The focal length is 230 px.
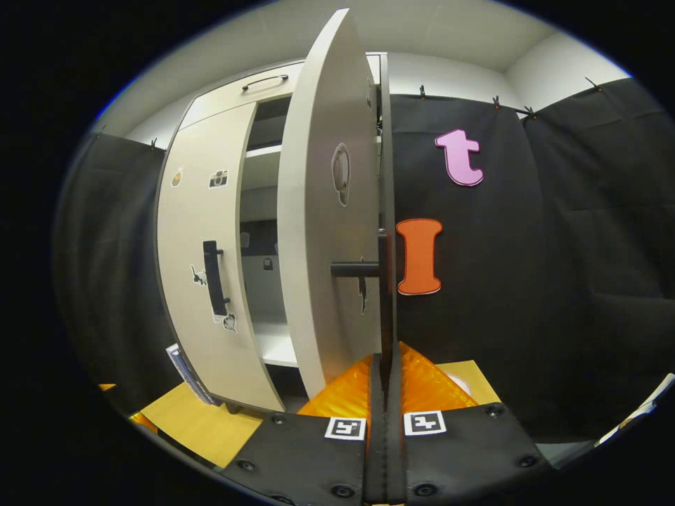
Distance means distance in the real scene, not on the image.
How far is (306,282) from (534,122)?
905 millimetres

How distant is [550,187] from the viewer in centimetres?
43.7

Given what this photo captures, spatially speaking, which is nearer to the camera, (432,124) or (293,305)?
(293,305)

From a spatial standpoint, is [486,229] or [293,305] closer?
[293,305]

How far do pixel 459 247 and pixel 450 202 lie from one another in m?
0.137

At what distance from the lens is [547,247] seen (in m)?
0.459

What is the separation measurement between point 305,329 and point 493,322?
638 millimetres

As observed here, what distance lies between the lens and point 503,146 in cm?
46.8

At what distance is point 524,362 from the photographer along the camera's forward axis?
19.01 inches

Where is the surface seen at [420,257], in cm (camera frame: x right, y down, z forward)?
(20.1, 1.2, 52.2)

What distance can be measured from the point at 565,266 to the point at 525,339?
1.023 ft

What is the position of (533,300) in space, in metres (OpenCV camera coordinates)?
(0.585, 0.166, 0.477)

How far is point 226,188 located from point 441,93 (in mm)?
741

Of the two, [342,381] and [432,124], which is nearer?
[342,381]

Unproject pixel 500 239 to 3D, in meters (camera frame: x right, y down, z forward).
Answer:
(0.435, -0.044, 0.491)

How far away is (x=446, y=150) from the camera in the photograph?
1.638ft

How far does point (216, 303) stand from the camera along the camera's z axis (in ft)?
0.653

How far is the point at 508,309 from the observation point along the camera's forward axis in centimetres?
49.5

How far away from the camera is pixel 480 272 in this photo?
0.506 meters

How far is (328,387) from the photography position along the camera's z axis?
9.2 centimetres

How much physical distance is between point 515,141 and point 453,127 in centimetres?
22.0
